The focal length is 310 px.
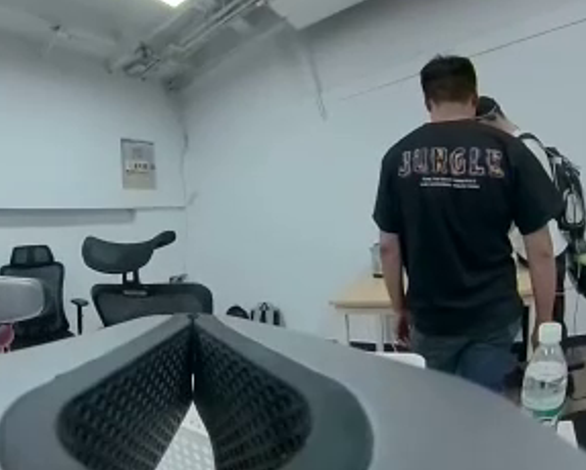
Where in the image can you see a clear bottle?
(542, 370)

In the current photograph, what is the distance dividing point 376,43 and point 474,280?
2.312 meters

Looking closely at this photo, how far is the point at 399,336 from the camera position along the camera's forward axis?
1222 millimetres

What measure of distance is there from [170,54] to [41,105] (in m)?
1.463

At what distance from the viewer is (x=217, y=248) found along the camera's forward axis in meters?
3.442

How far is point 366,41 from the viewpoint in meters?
2.469

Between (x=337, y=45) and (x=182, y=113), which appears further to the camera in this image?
(x=182, y=113)

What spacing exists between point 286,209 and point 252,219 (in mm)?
409

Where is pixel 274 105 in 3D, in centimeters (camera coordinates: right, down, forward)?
(-14.0, -128.5, 295.3)

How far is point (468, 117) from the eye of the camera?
97.2 centimetres

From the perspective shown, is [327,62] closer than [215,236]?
Yes

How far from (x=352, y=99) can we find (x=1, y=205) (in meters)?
3.144

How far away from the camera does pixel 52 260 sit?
6.716 ft

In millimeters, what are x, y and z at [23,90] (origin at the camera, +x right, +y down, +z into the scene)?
(-2336, -1210, 1835)

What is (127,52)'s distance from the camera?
2.416 metres

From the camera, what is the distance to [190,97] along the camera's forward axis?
134.72 inches

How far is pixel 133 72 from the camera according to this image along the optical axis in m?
2.851

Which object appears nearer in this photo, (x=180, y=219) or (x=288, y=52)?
(x=288, y=52)
